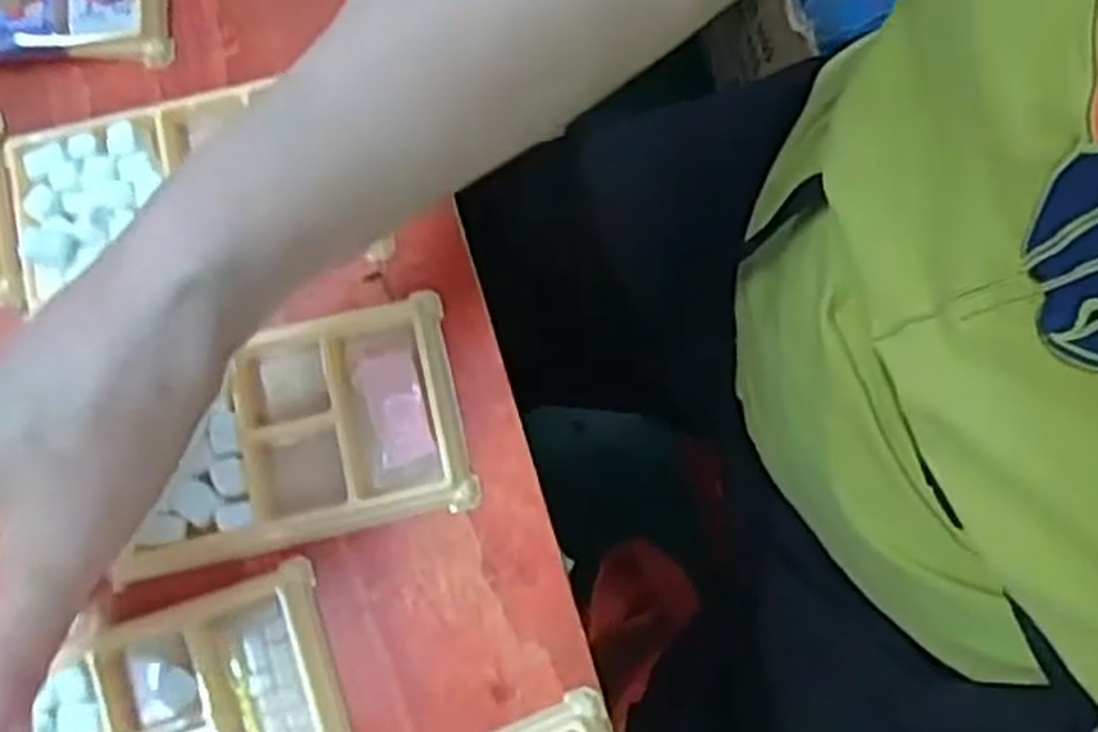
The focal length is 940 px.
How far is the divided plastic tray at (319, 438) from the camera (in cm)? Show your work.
Endpoints: (113, 571), (478, 488)
Physical size ≈ 13.3 cm
Apparent size = √((478 − 113)² + (571 − 488)²) = 374 px
Depth = focal length × physical size ÷ apparent size = 940 × 13.3 ÷ 374 = 33.4 cm
